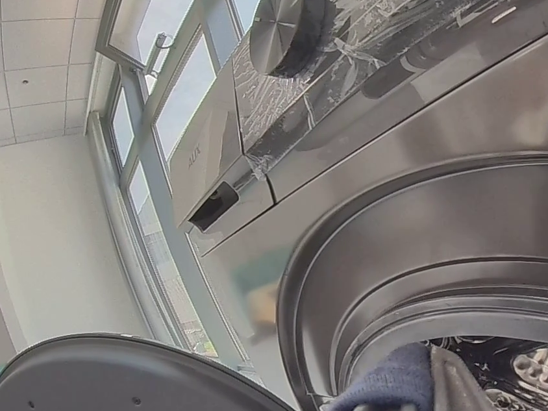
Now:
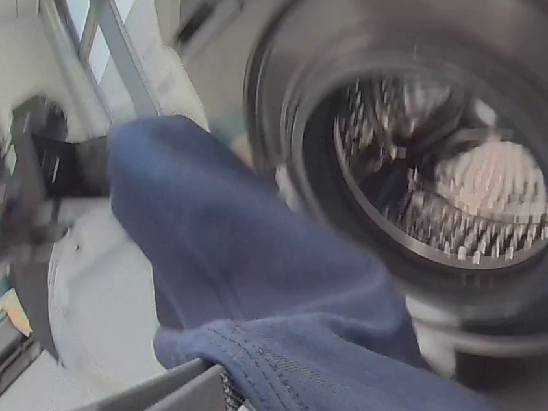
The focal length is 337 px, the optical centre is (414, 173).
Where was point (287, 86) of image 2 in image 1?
[341, 316]
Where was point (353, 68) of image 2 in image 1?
[461, 321]
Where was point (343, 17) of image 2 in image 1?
[441, 239]
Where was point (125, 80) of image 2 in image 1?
[161, 218]
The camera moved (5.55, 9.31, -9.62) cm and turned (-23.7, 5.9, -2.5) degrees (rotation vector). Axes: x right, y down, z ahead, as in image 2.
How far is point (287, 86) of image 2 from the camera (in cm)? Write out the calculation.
In image 1: (341, 316)
Lens distortion: too large to triangulate
Depth by eye ≈ 33.8 cm
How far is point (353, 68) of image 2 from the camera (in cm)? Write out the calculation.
In image 1: (461, 321)
Lens distortion: too large to triangulate
Depth by eye ≈ 27.7 cm
